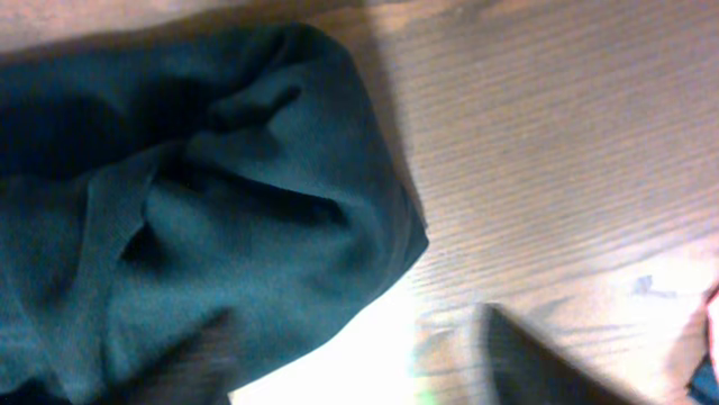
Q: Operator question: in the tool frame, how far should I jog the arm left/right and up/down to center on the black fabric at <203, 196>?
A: Move 45 millimeters left and 27 millimeters up.
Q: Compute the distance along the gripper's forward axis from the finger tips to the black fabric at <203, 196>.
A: Still 27 millimeters.
